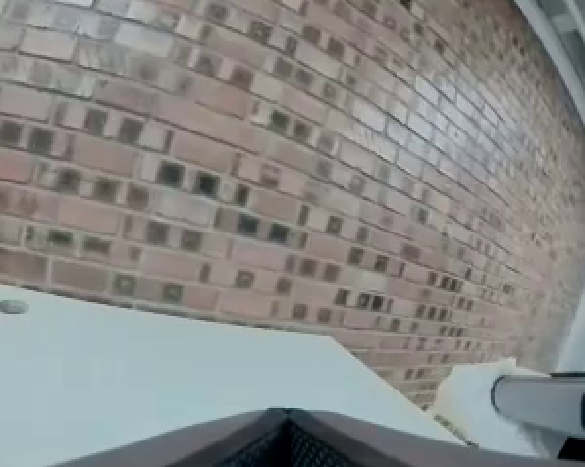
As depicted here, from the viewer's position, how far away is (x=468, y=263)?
104.8cm

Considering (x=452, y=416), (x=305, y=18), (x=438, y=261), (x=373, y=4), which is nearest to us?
(x=452, y=416)

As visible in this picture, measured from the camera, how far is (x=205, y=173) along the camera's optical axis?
59.4 cm

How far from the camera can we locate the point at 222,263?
635 mm

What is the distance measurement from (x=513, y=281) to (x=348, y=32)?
1339mm

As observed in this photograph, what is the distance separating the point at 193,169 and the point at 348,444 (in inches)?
23.07

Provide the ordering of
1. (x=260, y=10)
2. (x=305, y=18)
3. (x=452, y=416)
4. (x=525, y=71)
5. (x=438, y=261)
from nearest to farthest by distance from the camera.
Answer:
(x=452, y=416) < (x=260, y=10) < (x=305, y=18) < (x=438, y=261) < (x=525, y=71)

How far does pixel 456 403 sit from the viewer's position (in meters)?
0.160

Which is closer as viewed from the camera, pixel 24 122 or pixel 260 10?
pixel 24 122

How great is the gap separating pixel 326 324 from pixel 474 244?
697 millimetres

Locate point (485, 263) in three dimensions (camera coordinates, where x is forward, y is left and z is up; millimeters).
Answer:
(1115, -808, -114)

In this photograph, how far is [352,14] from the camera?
0.695 m

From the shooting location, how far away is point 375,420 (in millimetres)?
402

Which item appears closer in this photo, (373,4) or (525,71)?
(373,4)

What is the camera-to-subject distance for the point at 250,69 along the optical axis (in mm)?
605

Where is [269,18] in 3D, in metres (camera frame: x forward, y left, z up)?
(0.605, 0.047, 0.493)

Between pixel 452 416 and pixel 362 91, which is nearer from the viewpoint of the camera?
pixel 452 416

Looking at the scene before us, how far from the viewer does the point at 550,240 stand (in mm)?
1463

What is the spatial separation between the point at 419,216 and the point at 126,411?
88.1 cm

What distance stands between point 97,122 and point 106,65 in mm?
115

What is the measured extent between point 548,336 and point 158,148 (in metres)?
2.704

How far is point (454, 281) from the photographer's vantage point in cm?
102.2

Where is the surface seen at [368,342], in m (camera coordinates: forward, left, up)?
(0.866, -0.237, -0.336)
